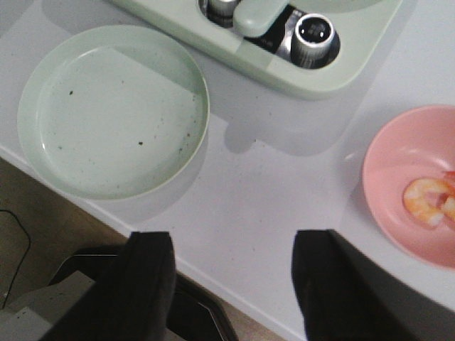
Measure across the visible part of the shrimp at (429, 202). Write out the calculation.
True span ≈ 4.3 cm
Edges: (429, 177), (429, 225)
Span in the image = 225 − 177 = 48 px
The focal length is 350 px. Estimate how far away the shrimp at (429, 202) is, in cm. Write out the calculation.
Distance from the camera = focal length × true span ÷ span in the image = 350 × 4.3 ÷ 48 = 31.4 cm
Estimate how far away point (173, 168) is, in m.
0.330
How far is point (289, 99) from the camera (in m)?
0.355
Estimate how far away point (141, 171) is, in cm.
33.4
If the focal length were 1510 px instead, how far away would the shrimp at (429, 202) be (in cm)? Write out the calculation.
Distance from the camera = focal length × true span ÷ span in the image = 1510 × 4.3 ÷ 48 = 135.3 cm
